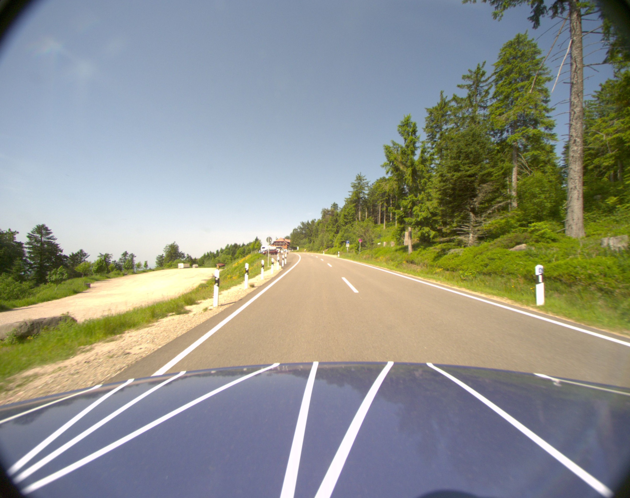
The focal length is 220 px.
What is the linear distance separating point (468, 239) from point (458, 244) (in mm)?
588

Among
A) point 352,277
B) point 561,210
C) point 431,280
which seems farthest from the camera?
point 561,210

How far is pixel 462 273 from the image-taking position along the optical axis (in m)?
11.3

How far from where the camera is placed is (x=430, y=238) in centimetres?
1631

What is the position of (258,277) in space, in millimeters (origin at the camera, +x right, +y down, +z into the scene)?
(-3995, 1808, 15155)

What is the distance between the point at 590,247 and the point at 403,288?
6846mm

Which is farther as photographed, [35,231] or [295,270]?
[35,231]

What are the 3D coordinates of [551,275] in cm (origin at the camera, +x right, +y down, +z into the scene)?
(753, 78, 708)

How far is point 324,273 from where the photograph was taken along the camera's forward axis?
1511 centimetres

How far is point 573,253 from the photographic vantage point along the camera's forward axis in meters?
8.18

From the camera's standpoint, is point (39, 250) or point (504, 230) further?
point (39, 250)

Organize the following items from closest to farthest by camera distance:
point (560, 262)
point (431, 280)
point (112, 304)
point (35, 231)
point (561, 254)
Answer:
1. point (560, 262)
2. point (561, 254)
3. point (431, 280)
4. point (112, 304)
5. point (35, 231)

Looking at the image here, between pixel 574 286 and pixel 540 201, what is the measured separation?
969 cm

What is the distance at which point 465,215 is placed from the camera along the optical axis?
13.4 meters

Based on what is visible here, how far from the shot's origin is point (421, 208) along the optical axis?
55.1ft

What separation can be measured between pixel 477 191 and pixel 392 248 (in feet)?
49.5

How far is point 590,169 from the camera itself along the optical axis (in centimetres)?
5101

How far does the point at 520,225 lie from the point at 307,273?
43.2ft

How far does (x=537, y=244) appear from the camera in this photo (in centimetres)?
925

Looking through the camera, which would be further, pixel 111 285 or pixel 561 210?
pixel 111 285

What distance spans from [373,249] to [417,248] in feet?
38.9

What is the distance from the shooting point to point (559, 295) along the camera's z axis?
21.8 ft

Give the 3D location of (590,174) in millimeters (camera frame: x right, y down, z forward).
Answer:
(61695, -17316, 49714)
